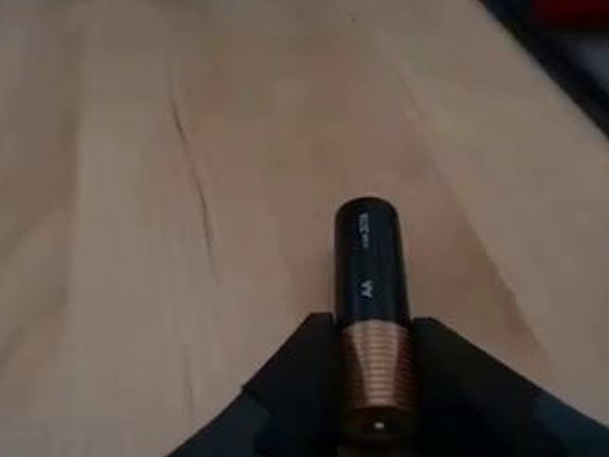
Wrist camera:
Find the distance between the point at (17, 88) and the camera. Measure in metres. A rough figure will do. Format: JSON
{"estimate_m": 0.17}
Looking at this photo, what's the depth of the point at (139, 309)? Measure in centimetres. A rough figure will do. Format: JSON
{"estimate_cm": 12}
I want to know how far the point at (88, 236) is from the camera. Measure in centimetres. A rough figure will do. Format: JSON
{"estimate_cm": 13}
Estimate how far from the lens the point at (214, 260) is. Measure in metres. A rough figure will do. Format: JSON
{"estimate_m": 0.13}
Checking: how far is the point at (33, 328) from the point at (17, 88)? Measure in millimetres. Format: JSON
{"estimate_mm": 91}
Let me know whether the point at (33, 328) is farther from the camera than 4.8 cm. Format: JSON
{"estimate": true}
